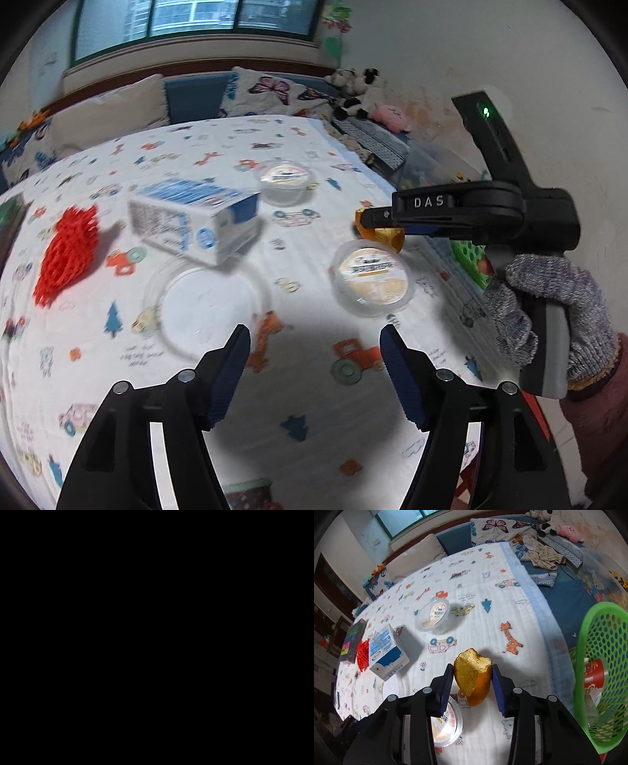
Taking depth into account, what's the distance between the peel at (387, 234) and the pudding cup at (373, 275) (m)? A rough figure will do.
0.05 m
Compare the peel at (387, 234) with the pudding cup at (373, 275): which one is closer to the camera?
The pudding cup
Please report the distance between the lens and the surface at (191, 324). I need it in m. A rough figure will do.
0.16 m
